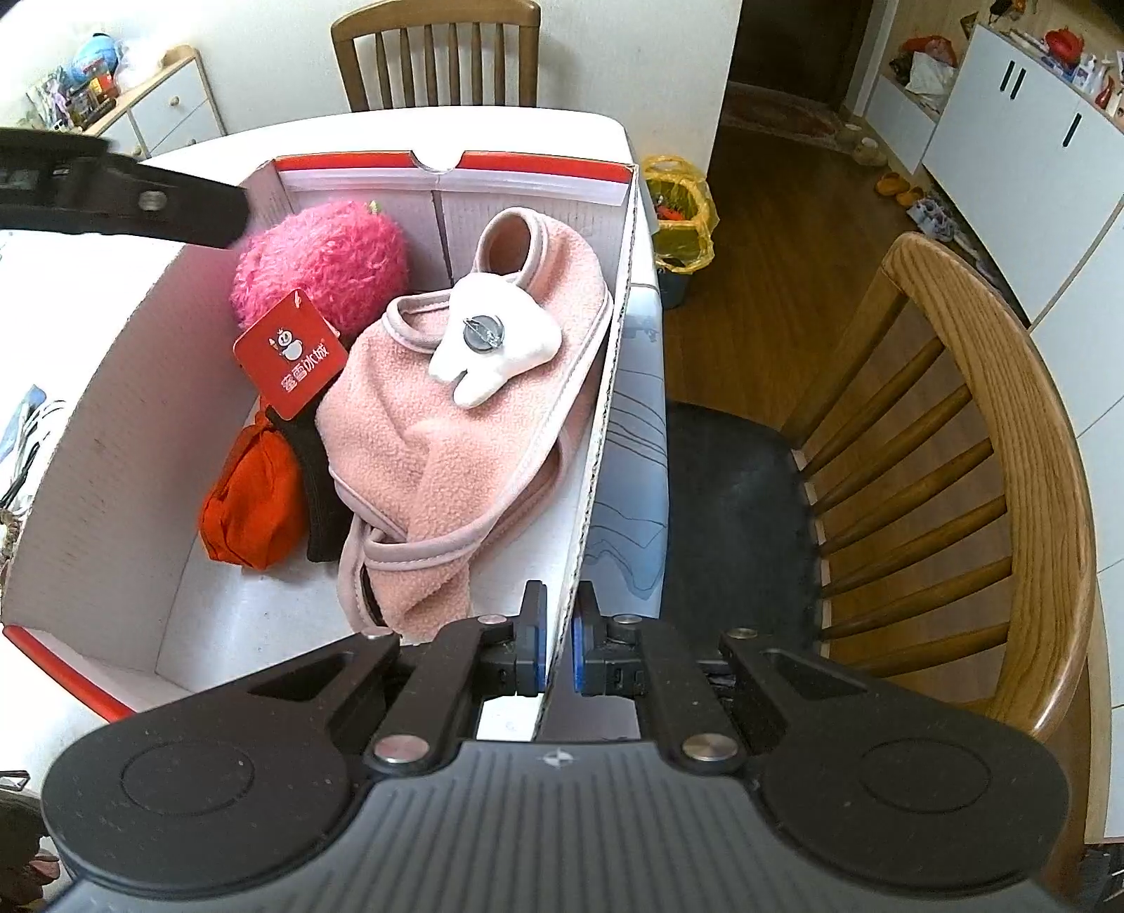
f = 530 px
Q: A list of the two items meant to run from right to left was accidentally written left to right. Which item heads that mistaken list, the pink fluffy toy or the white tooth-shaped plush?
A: The pink fluffy toy
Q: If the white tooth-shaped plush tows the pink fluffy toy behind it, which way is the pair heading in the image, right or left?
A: Right
